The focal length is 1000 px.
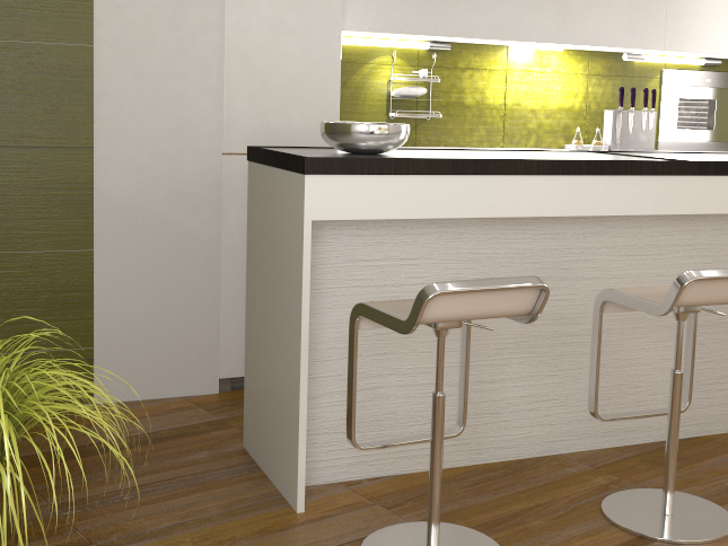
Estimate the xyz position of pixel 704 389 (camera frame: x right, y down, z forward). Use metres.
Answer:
(1.38, 0.47, 4.06)

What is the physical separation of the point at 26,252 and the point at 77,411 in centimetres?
241

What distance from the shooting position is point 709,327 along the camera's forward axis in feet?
13.2

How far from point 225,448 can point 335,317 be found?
778mm

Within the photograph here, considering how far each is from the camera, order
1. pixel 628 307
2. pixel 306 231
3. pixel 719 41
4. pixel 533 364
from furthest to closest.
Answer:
pixel 719 41 > pixel 533 364 > pixel 628 307 > pixel 306 231

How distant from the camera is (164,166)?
4.23 m

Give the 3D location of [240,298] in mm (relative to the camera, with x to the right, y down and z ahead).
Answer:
(-544, 111, 4458)

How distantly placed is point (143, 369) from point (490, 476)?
5.31ft

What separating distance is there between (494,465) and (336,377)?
28.4 inches

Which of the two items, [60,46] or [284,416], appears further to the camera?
[60,46]

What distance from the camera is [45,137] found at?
4.03m

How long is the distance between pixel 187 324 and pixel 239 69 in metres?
1.13

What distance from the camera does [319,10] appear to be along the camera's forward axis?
4368mm

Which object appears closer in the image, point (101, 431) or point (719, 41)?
point (101, 431)

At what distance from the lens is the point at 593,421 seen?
3.87m

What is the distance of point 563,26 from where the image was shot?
4.99 metres

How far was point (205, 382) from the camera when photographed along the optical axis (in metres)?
4.46

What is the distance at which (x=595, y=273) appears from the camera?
376 centimetres

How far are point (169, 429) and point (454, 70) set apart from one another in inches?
93.8

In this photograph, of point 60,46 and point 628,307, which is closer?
point 628,307

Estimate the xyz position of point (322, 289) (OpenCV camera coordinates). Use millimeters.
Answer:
(-139, 54, 3360)

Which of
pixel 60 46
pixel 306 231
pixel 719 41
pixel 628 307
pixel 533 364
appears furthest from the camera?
pixel 719 41

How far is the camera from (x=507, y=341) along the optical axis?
3665 millimetres
